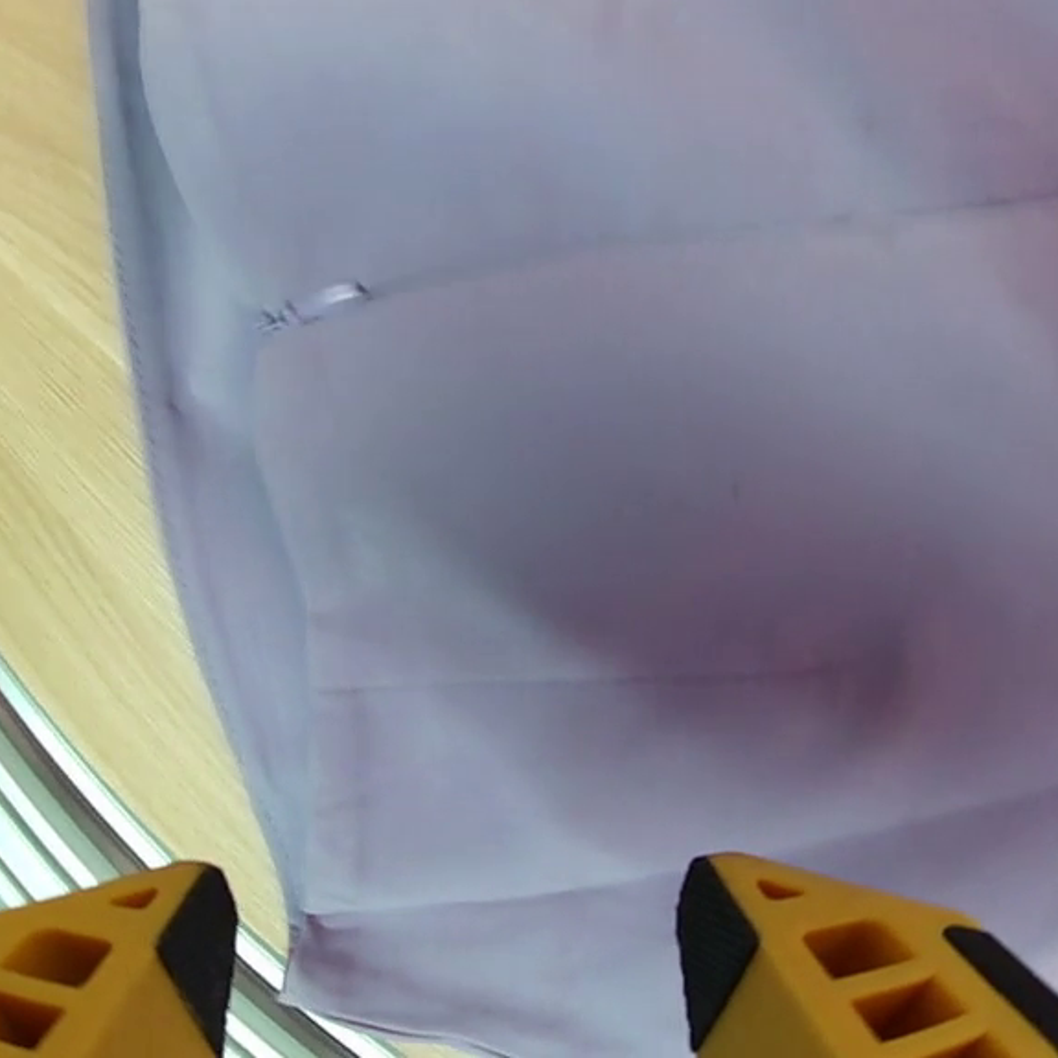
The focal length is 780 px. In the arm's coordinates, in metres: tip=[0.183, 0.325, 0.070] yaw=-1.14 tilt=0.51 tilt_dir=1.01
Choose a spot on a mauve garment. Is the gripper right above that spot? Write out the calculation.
Mauve garment: at (694, 505)
Where the gripper would land: (552, 744)
Gap right in the image: about 0.027 m
Gap up in the image: about 0.048 m
Image right, in the arm's axes = (cos(yaw), sin(yaw)) = (cos(-1.14), sin(-1.14)) = (0.418, -0.909)
Image up, in the arm's axes = (-sin(yaw), cos(yaw)) = (0.909, 0.418)
Move = gap right * image right + gap up * image up = 0.027 * (0.418, -0.909) + 0.048 * (0.909, 0.418) = (0.055, -0.004) m
Goal = tip + move = (0.183, 0.325) + (0.055, -0.004) = (0.238, 0.321) m
Distance to move = sqrt(0.055^2 + (-0.004)^2) = 0.055 m
Lined up (within 0.02 m)? 0.055 >= 0.02, so no
